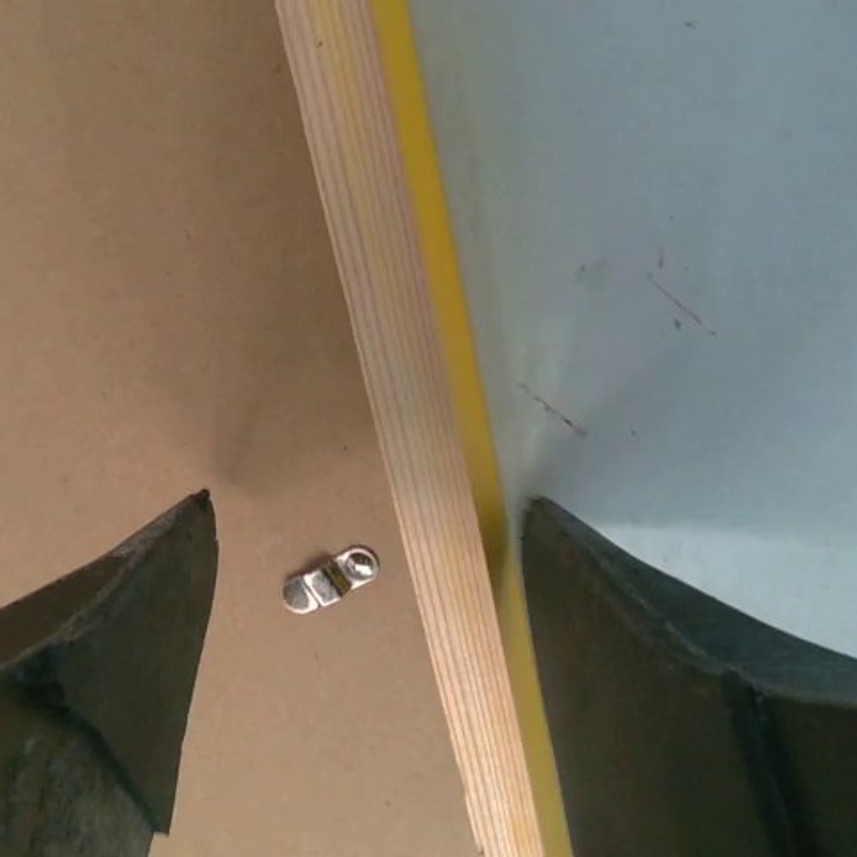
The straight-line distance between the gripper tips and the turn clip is 1.0 inches.
